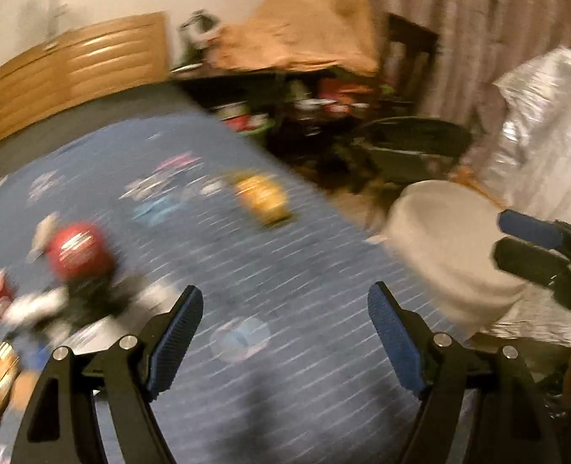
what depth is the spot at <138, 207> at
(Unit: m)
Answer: approx. 0.34 m
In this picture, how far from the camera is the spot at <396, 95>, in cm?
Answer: approx. 110 cm
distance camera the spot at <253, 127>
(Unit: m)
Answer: approx. 1.21 m
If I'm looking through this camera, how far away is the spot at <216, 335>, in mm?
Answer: approx. 200 mm
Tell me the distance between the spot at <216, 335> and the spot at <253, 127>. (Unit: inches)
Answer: approx. 46 in
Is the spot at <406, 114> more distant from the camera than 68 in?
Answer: nope
